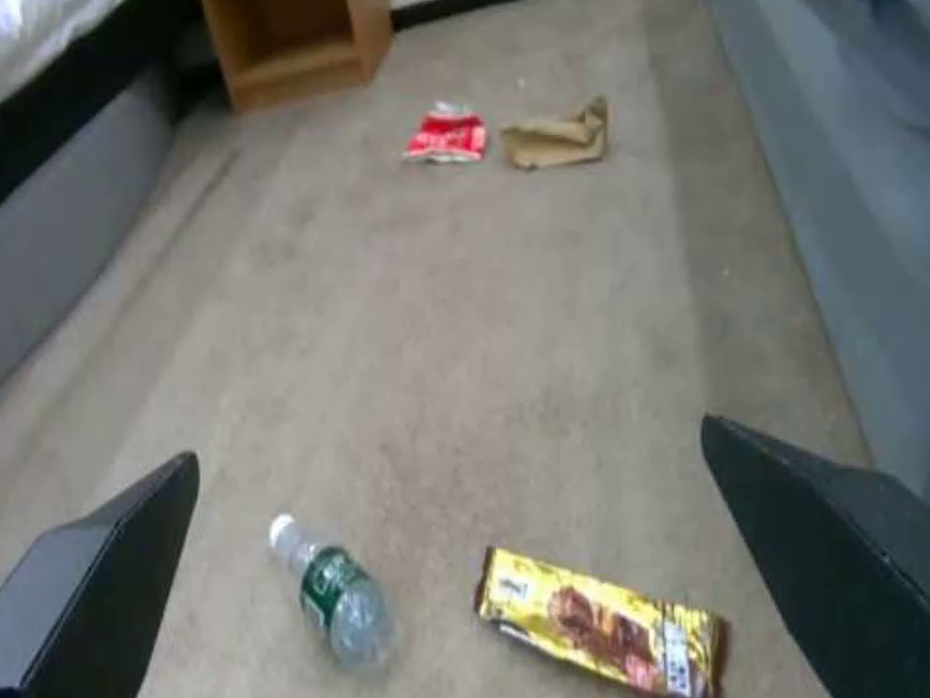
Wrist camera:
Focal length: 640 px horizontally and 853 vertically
Between the wooden nightstand and the red-white packet, the one closer to the camera is the red-white packet.
At its longest, the red-white packet measures roughly 14.2cm.
Between the sofa and the tan paper bag, the lens is nearest to the sofa.
In camera coordinates, the yellow-brown snack wrapper has a depth of 52.7cm.
